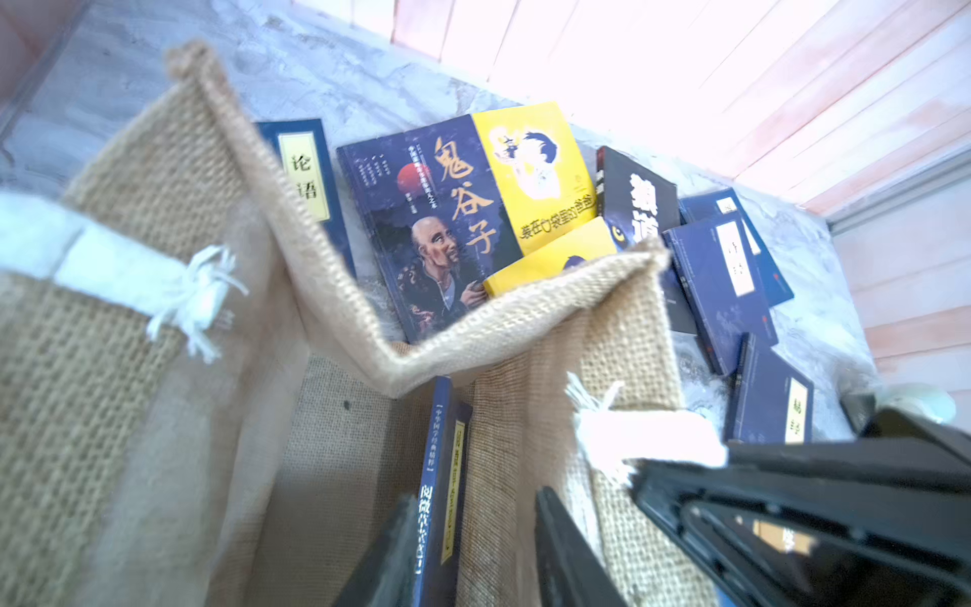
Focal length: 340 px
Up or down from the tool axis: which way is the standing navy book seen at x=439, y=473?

Down

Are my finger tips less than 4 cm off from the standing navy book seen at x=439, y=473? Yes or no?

No

